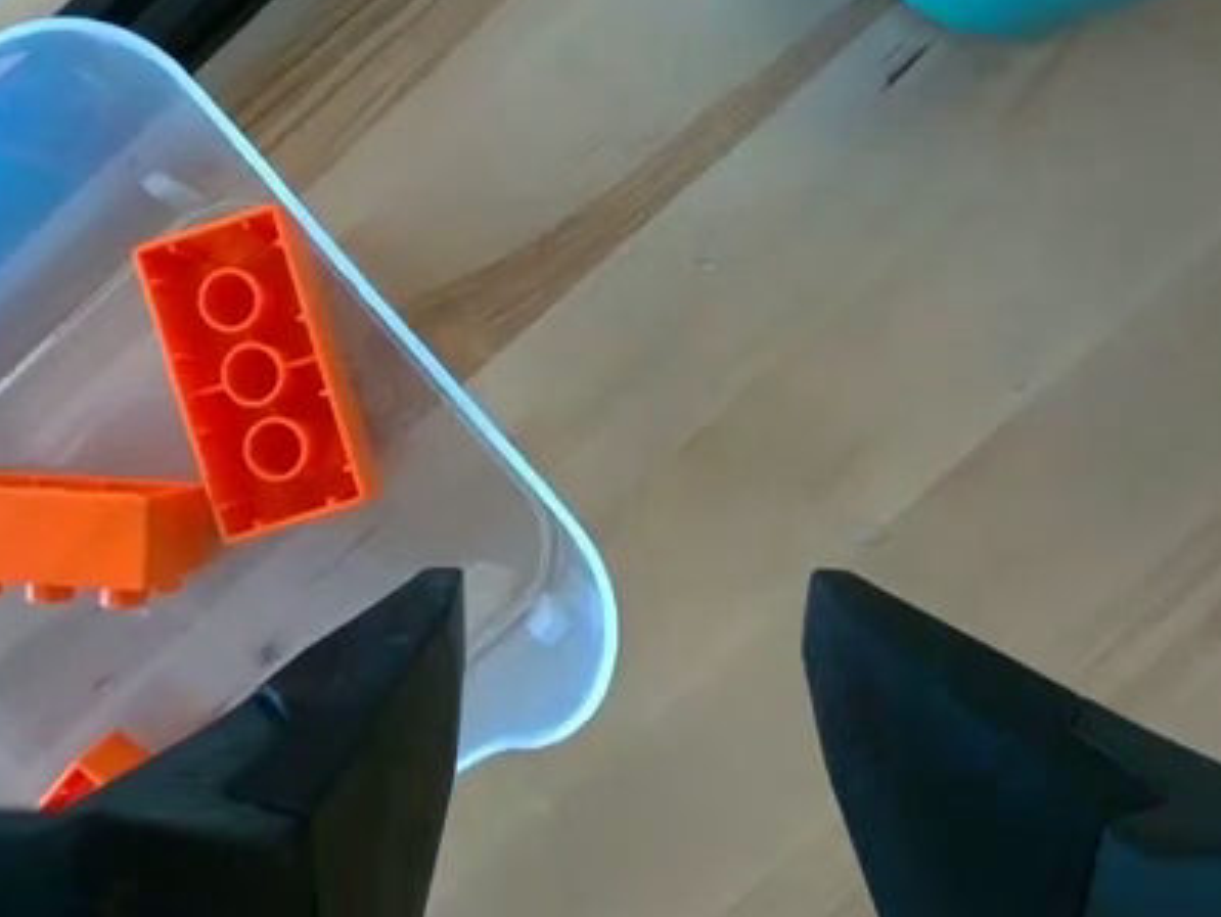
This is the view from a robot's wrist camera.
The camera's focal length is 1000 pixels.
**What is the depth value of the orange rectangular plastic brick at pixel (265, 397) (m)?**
0.205 meters.

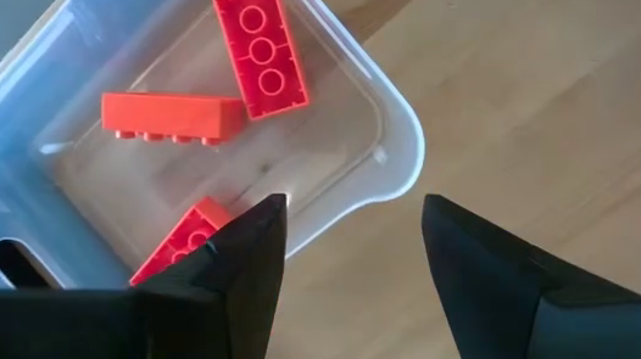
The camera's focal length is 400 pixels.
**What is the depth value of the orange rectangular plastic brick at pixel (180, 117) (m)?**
0.195 meters.

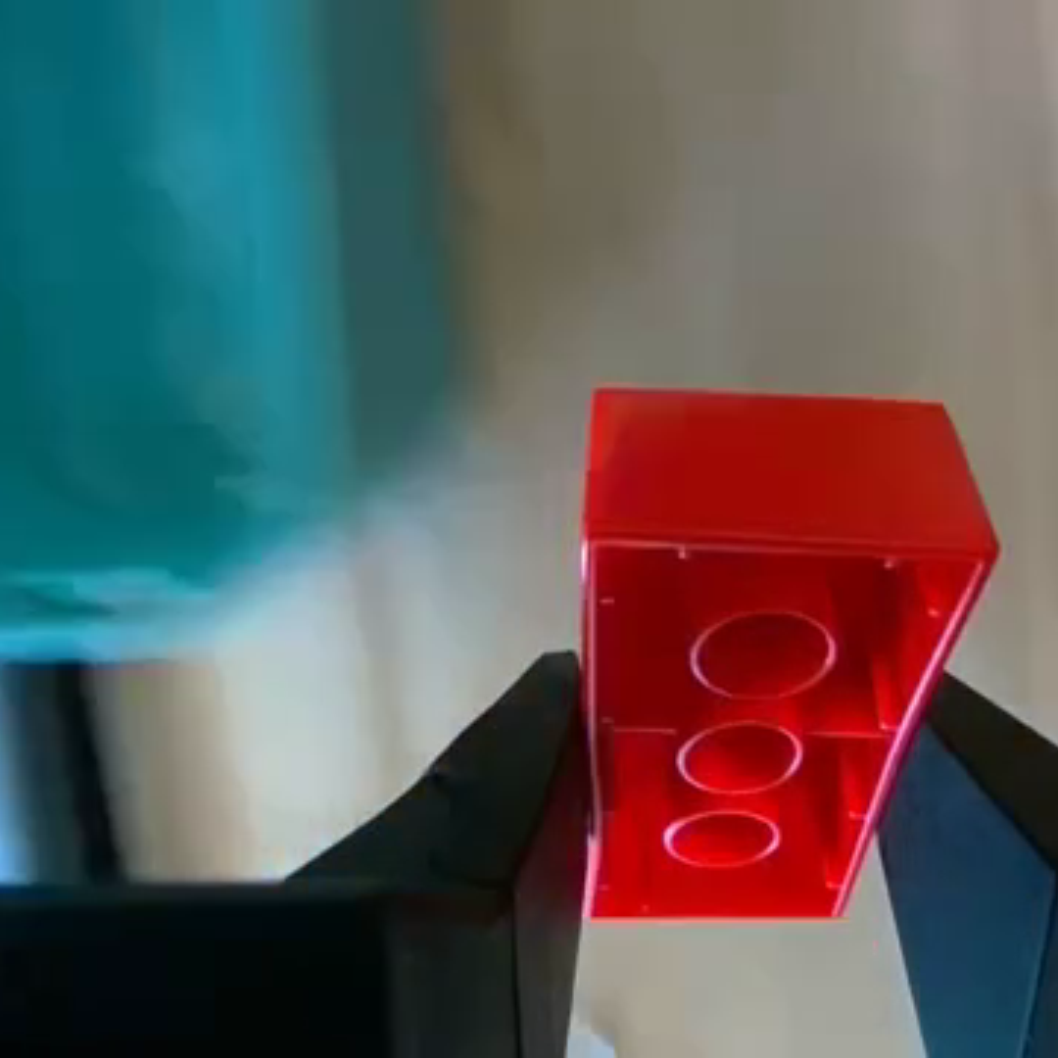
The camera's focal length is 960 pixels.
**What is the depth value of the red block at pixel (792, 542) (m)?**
0.070 meters.

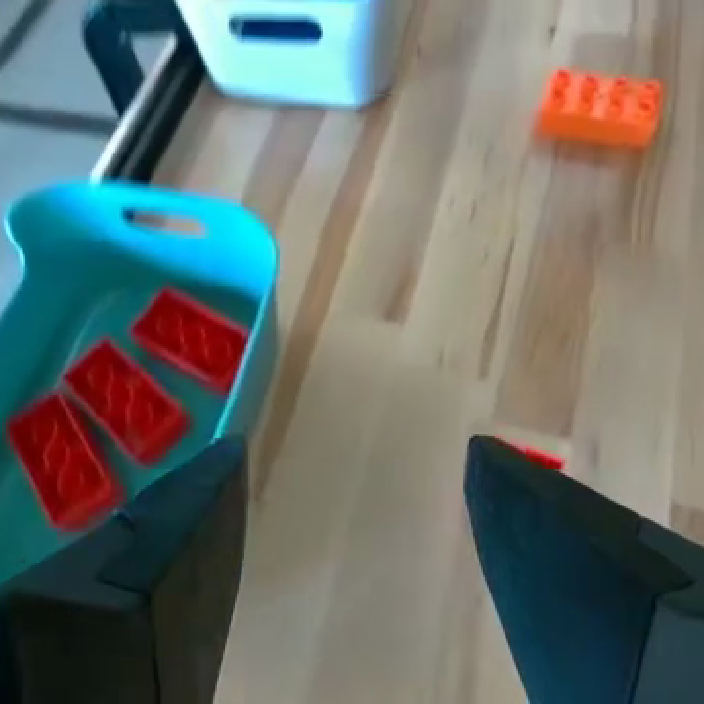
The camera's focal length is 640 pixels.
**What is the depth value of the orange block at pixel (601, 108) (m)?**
0.355 meters.

